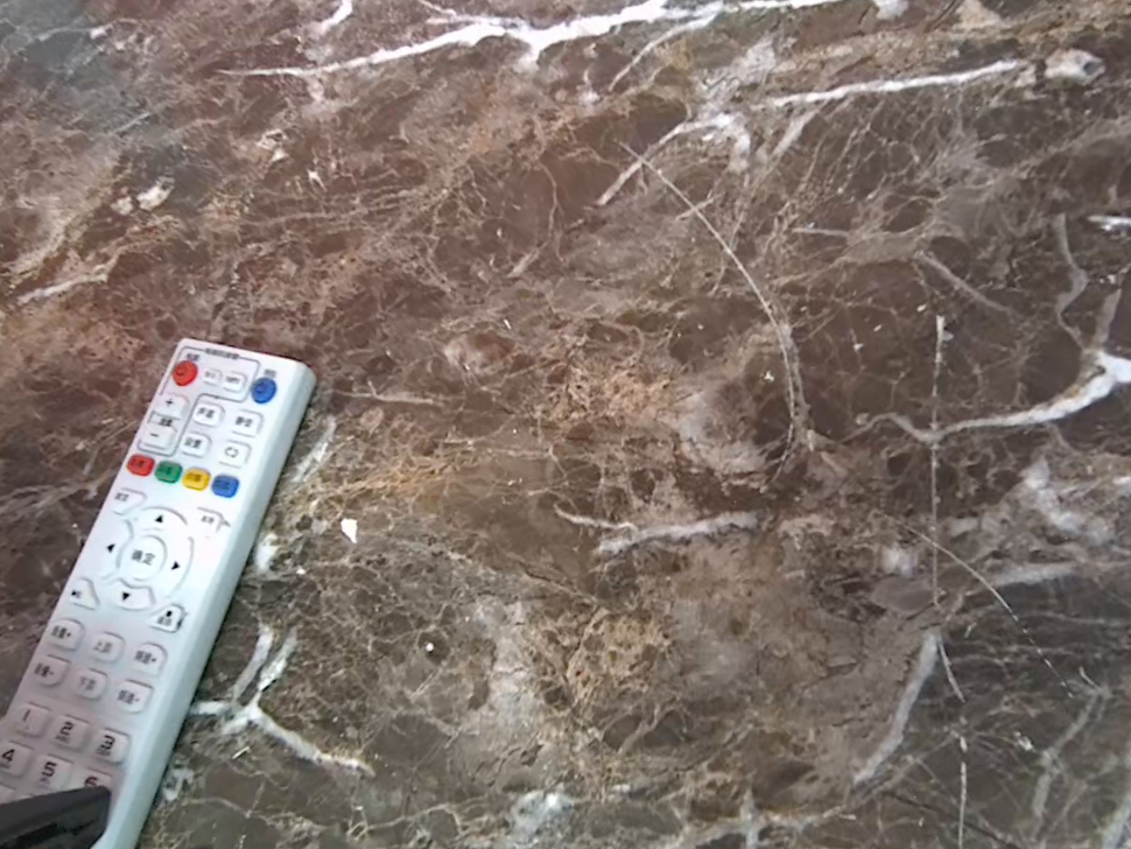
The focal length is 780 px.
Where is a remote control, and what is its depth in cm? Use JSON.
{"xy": [91, 723], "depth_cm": 23.2}
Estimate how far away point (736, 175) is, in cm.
27.1
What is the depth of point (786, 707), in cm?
21.1
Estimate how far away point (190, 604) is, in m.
0.240
